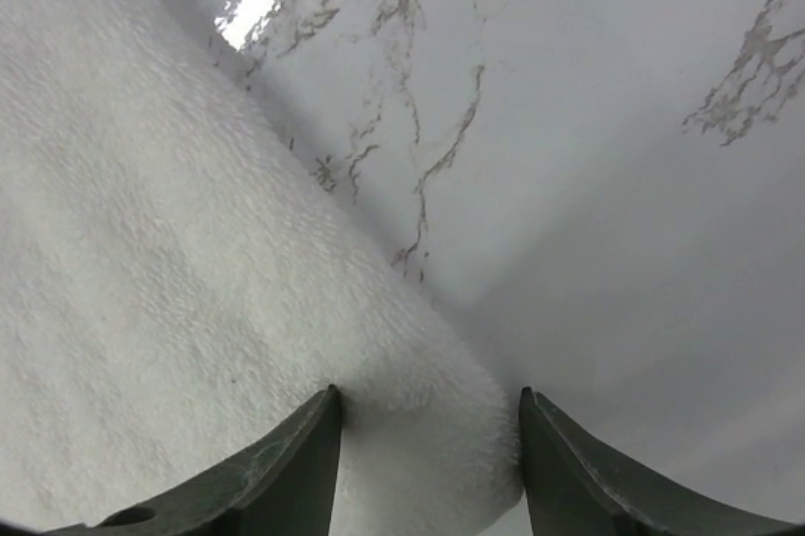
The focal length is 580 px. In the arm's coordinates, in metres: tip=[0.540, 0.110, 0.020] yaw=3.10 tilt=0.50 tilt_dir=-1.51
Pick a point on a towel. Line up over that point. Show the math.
Towel: at (168, 287)
Going straight down, the gripper lands at: (428, 404)
Error right in the picture: about -0.066 m
Error up in the picture: about 0.030 m
Picture right, in the arm's axes = (cos(yaw), sin(yaw)) = (cos(3.10), sin(3.10)) = (-0.999, 0.042)
Picture up, in the arm's axes = (-sin(yaw), cos(yaw)) = (-0.042, -0.999)
Move = error right * picture right + error up * picture up = -0.066 * (-0.999, 0.042) + 0.030 * (-0.042, -0.999) = (0.065, -0.033) m
New position = tip + move = (0.540, 0.110) + (0.065, -0.033) = (0.605, 0.077) m
Length of the move = sqrt(0.065^2 + (-0.033)^2) = 0.073 m
Lined up already (within 0.02 m)? 0.073 >= 0.02, so no
